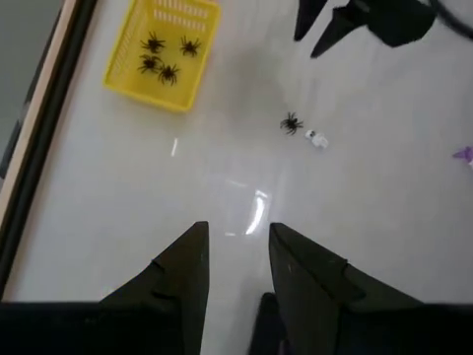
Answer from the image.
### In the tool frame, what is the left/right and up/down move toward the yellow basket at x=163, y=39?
8.1 cm to the left, 8.8 cm up

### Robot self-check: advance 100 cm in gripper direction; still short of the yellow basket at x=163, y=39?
no

